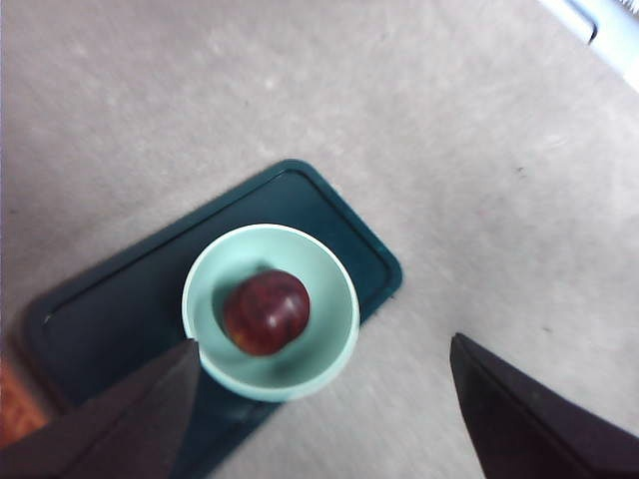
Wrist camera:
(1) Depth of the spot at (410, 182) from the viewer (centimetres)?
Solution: 48.1 centimetres
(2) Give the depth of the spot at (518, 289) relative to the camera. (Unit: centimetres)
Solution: 46.3 centimetres
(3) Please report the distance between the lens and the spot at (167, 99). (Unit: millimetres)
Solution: 426 millimetres
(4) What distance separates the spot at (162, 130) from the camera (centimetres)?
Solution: 40.9 centimetres
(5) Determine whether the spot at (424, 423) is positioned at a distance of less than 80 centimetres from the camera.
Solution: yes
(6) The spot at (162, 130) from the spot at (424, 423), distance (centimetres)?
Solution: 33.9 centimetres
